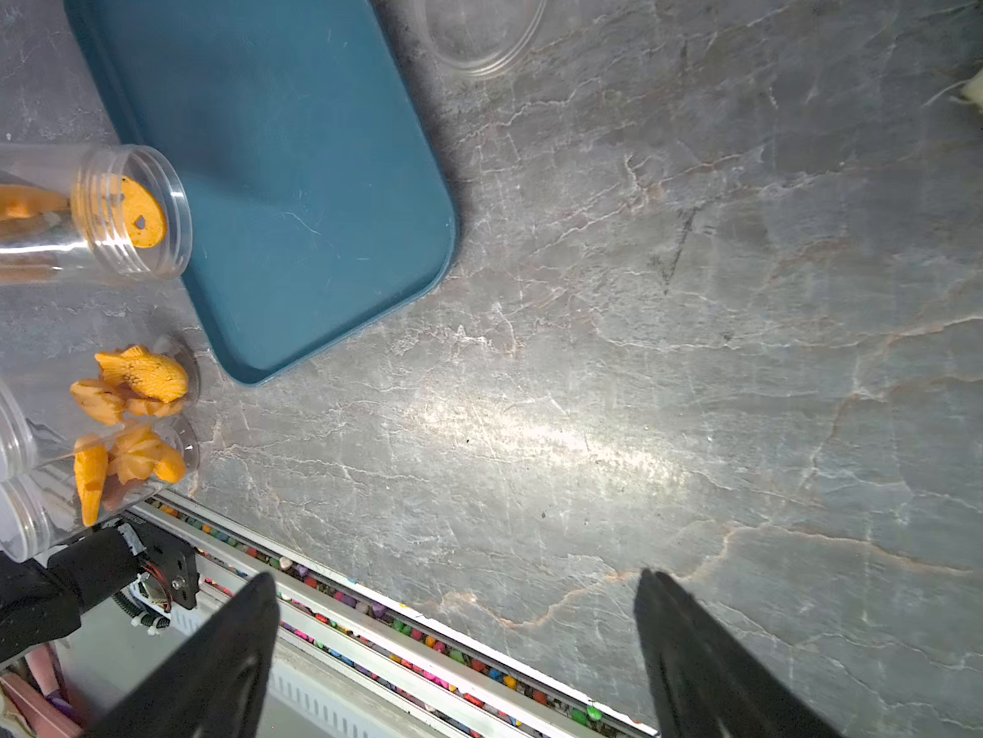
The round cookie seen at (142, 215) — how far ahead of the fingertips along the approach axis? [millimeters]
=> 149mm in the pointing direction.
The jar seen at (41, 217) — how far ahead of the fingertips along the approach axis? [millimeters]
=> 137mm in the pointing direction.
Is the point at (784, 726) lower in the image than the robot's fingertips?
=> Yes.
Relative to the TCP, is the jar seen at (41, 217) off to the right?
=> No.
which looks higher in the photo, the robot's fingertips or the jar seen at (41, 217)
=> The jar seen at (41, 217) is higher in the photo.
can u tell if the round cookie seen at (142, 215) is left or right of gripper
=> I'm going with left.
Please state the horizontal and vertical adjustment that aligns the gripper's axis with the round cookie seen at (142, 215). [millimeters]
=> Move 153mm left and 53mm up.
